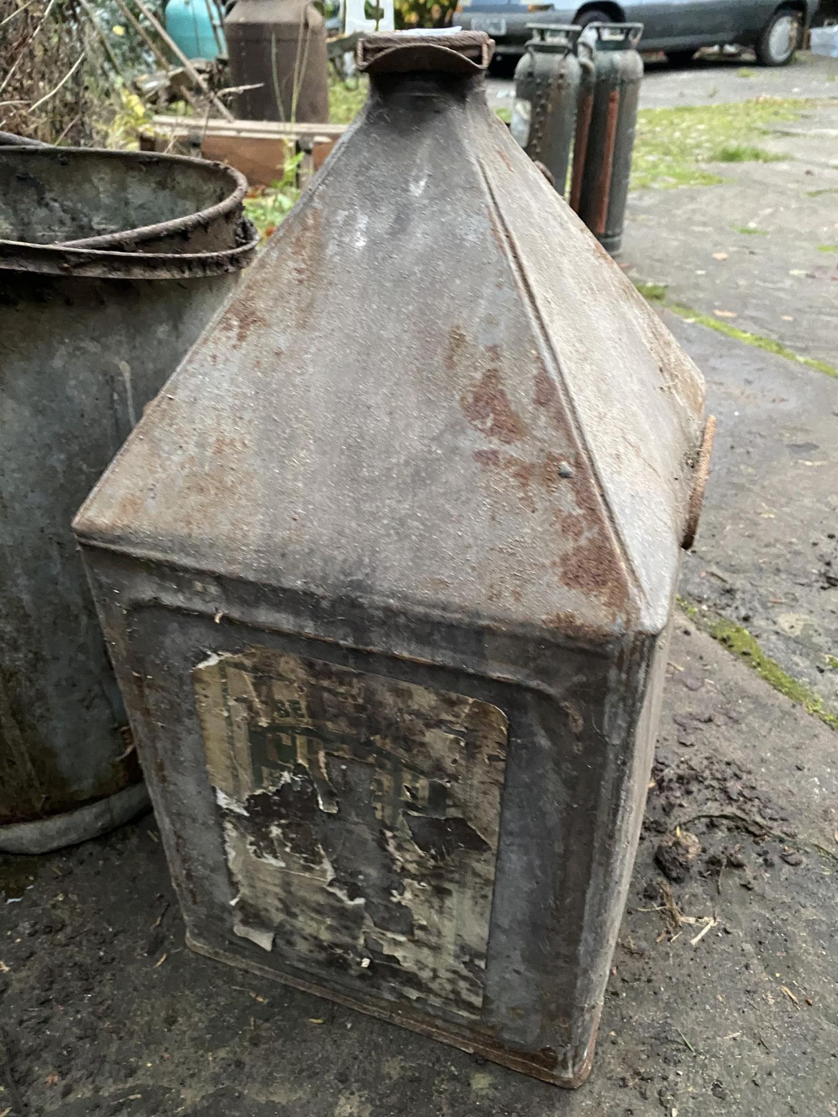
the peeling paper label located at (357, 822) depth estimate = 25.6 in
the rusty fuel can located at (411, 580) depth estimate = 21.9 in
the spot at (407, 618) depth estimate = 22.1 in
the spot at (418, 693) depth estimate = 23.2 in
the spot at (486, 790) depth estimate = 23.7 in
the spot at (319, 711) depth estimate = 24.3 in
